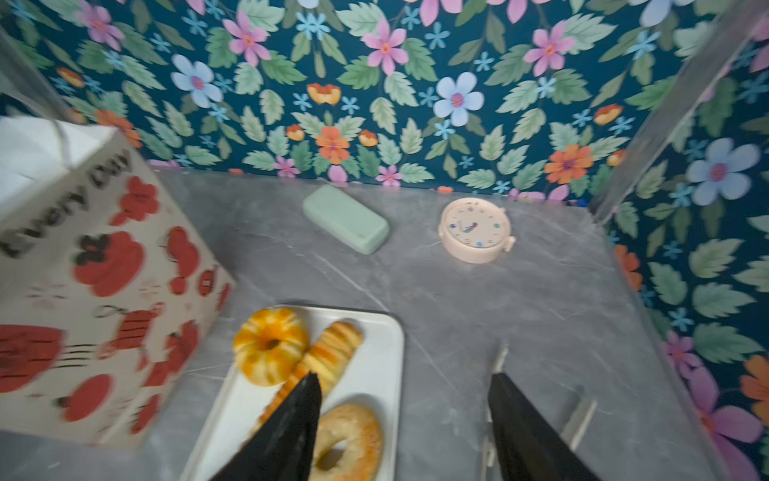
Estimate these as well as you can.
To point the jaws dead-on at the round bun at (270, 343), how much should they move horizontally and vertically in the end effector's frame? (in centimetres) 16.8 centimetres to the left and 19.1 centimetres down
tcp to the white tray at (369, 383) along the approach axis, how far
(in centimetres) 17.0 centimetres
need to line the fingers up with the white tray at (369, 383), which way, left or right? left
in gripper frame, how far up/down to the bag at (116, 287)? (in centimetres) 7.0 centimetres down
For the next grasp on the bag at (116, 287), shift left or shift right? left
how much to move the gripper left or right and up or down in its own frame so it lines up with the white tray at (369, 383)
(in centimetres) 3.9 centimetres to the left and 23.5 centimetres down
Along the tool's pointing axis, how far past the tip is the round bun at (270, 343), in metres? 0.192 metres
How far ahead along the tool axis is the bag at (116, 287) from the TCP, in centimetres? 14.6 centimetres
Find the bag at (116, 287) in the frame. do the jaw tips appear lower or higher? lower
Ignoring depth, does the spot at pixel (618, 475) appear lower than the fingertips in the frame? yes
